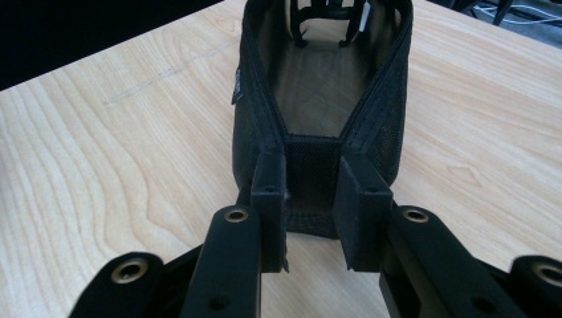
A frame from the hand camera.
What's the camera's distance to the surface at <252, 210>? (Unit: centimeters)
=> I'd say 7.4 centimeters.
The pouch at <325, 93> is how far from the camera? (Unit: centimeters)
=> I'd estimate 22.3 centimeters.
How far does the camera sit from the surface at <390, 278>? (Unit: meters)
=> Maybe 0.073 meters.
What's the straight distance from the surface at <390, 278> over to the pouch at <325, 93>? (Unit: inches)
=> Looks like 6.7 inches.
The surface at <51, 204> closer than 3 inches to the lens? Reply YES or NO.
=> NO
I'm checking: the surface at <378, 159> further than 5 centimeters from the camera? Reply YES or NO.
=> YES
